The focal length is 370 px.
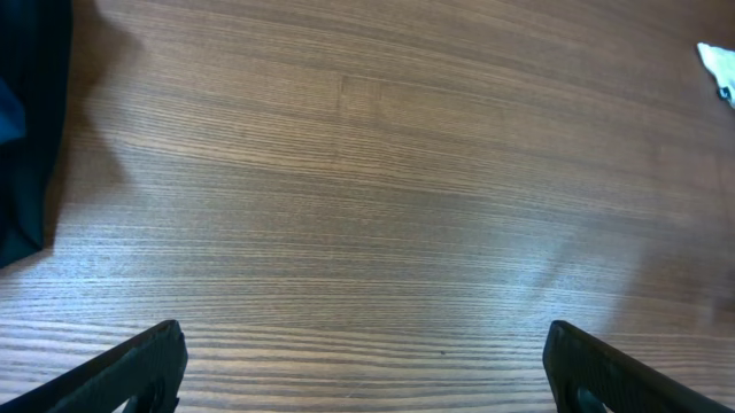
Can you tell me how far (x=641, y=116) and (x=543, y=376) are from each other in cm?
33.5

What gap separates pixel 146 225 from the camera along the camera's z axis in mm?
259

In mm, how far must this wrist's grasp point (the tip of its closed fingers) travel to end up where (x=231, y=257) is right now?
200

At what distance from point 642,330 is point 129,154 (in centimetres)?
47.3

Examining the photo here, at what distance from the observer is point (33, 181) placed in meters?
0.233

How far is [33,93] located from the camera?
23.6 centimetres

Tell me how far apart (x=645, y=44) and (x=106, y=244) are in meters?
0.635

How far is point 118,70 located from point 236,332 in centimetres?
21.8

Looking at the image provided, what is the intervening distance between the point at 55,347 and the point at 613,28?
2.120 feet

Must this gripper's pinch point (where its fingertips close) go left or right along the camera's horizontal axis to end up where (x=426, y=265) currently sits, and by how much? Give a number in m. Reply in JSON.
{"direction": "right", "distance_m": 0.050}

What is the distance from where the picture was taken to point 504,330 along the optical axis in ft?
1.032

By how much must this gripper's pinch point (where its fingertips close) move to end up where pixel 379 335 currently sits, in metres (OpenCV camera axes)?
(0.010, 0.064, 0.189)

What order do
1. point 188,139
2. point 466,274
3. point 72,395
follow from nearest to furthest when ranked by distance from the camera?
point 72,395
point 188,139
point 466,274

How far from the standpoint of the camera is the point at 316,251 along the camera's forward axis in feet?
0.945

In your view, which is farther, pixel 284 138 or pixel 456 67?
pixel 456 67

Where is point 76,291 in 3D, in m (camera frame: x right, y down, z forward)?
(-0.187, 0.054, 0.237)

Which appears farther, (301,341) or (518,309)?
(518,309)

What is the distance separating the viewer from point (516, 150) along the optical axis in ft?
1.217

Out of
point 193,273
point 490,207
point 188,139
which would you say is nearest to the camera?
point 193,273

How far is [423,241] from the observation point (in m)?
0.316

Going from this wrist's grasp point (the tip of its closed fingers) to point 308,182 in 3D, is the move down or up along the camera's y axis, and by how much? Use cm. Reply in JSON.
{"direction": "up", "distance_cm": 5.3}

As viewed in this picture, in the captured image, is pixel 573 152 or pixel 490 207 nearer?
pixel 490 207

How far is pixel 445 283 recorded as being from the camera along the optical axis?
311 millimetres

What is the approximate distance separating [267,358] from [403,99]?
24.9 centimetres

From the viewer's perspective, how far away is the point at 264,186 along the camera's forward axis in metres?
0.290

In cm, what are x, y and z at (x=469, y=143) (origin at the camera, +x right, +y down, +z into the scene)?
(9.7, -6.1, 35.7)

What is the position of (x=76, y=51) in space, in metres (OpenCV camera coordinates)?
(-0.220, -0.118, 0.278)
